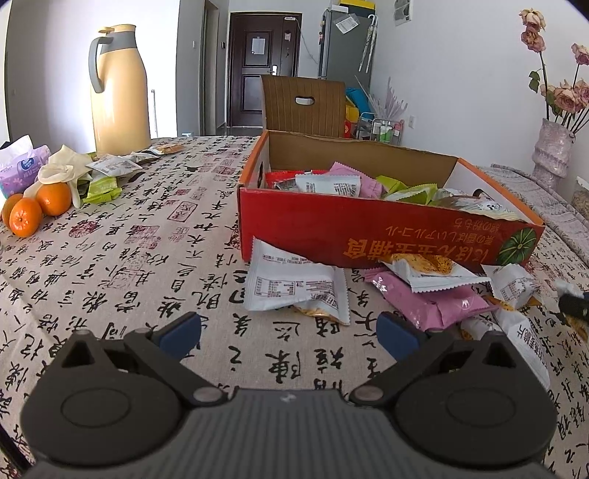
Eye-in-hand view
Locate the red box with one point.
(331, 224)

